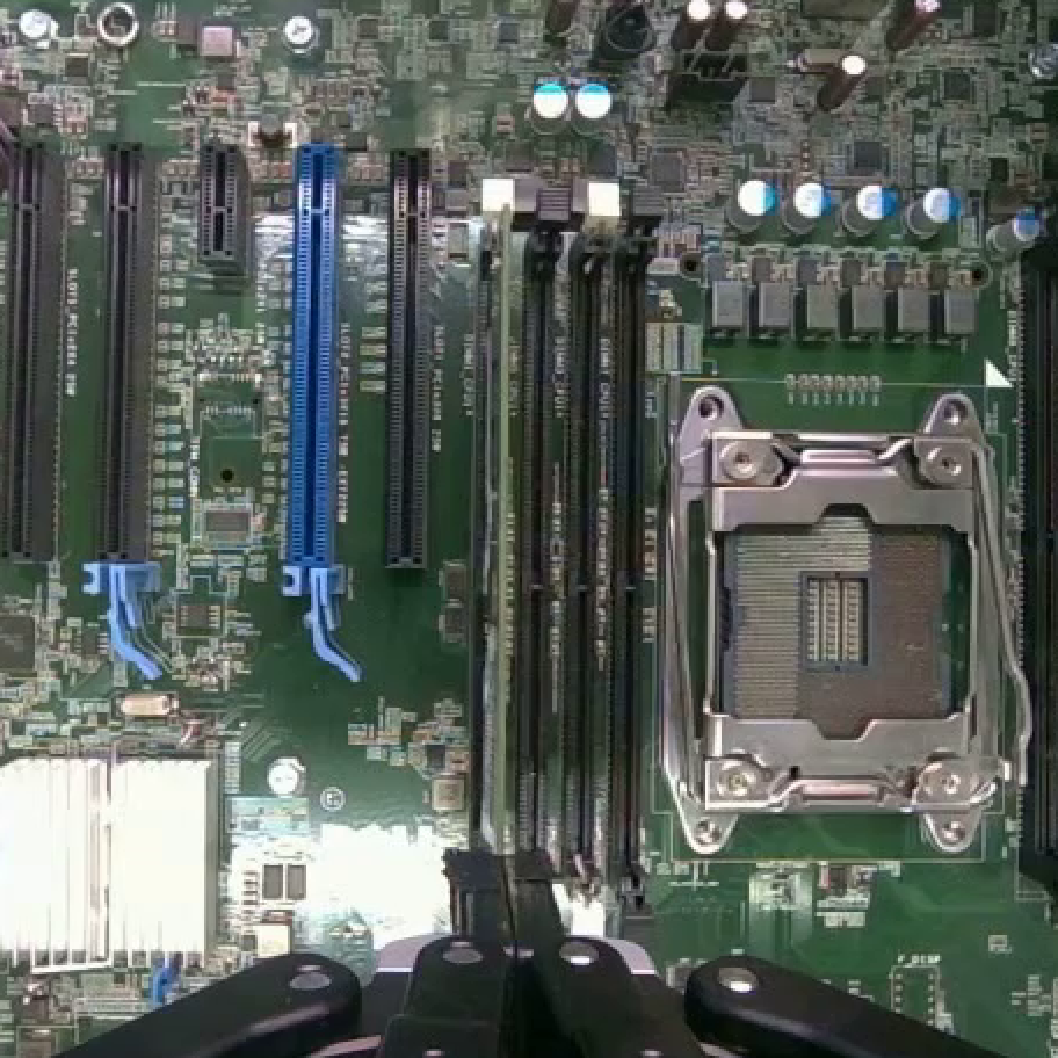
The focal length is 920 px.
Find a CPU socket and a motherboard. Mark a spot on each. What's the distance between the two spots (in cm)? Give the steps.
CPU socket: pixel (843, 671), depth ~ 20.5 cm
Motherboard: pixel (602, 425), depth ~ 20.7 cm
Offset across the image ~ 7.8 cm
Depth offset = 20.7 - 20.5 = 0.2 cm
Total distance = sqrt(offset across the image**2 + depth offset**2) = sqrt(7.8**2 + 0.2**2) = 7.8 cm
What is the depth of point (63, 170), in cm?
20.6
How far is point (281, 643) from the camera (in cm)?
20.5
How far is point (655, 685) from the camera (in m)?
0.206
